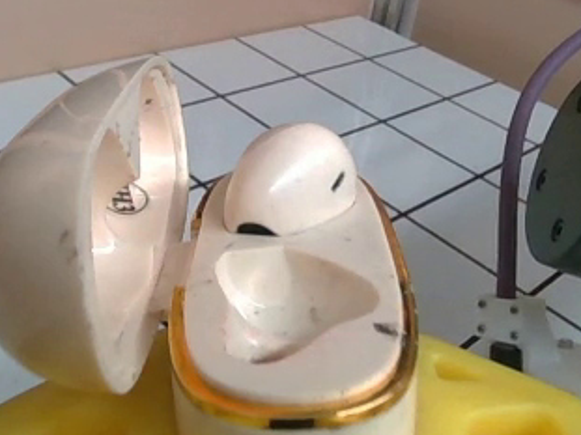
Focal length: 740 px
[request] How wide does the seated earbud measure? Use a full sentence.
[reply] A grasp on the seated earbud requires a jaw opening of about 15 mm.
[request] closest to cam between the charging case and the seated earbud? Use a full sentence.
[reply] Of the charging case and the seated earbud, nearest the camera position is the charging case.
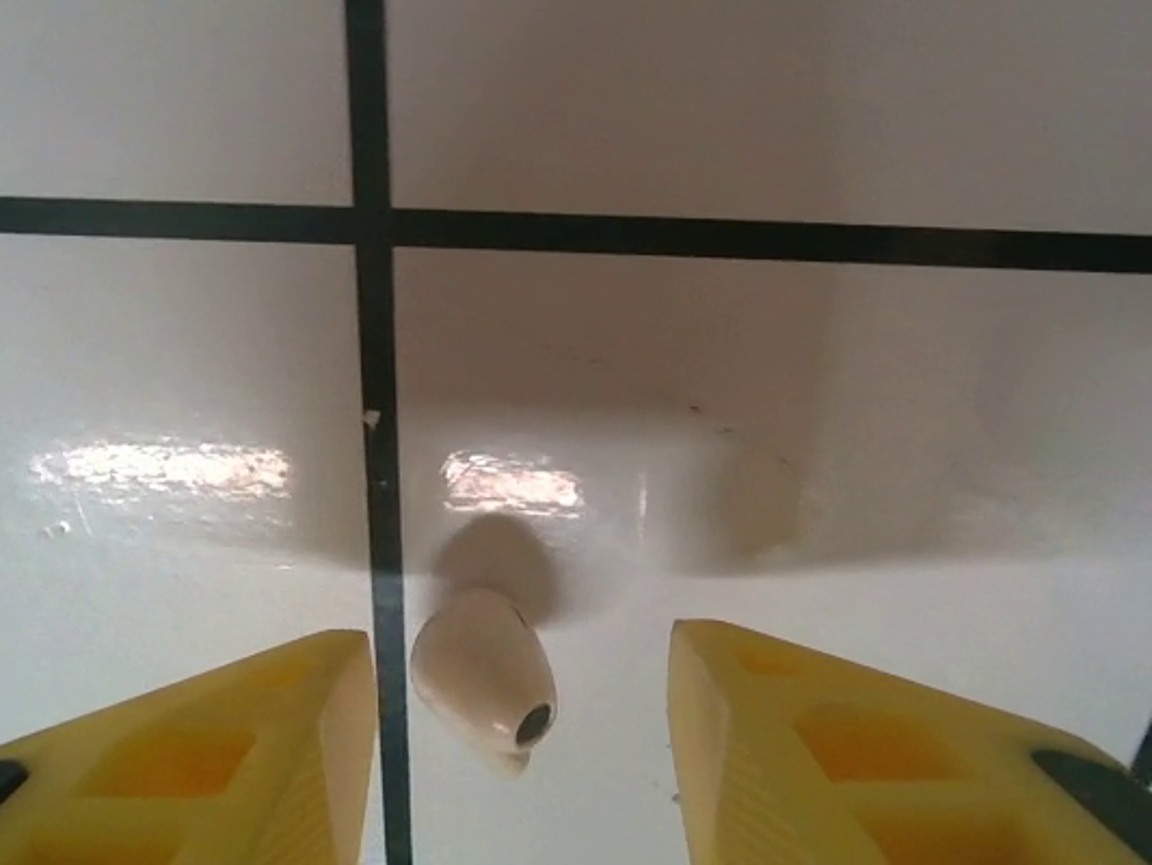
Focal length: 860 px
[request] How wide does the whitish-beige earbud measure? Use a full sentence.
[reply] A grasp on the whitish-beige earbud requires a jaw opening of about 19 mm.
